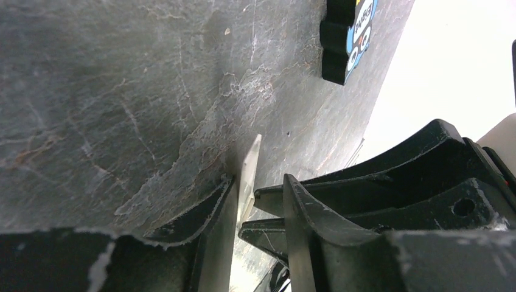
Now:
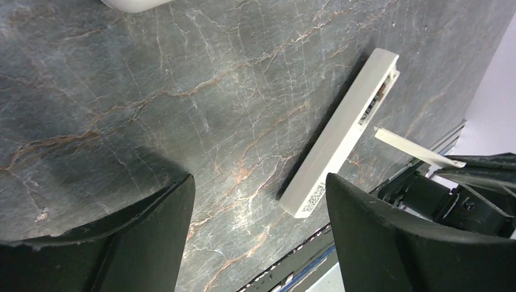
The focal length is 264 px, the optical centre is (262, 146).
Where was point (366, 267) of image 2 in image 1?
on the gripper
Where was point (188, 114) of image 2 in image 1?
out of view
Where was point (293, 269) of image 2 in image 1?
out of view
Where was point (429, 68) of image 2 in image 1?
[308, 153]
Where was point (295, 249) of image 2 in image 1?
out of view
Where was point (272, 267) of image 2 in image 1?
out of view
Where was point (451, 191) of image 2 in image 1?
hidden
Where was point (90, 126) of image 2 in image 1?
out of view
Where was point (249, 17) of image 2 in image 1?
out of view
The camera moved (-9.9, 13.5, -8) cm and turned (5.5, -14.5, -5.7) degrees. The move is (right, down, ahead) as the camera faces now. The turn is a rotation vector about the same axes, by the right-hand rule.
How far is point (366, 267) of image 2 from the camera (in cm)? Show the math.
Same point in image 1: it moves with the camera, so can't triangulate
Depth by eye ≈ 9.2 cm
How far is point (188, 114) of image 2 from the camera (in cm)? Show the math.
Same point in image 1: out of view, so can't triangulate
Depth by eye ≈ 13.3 cm
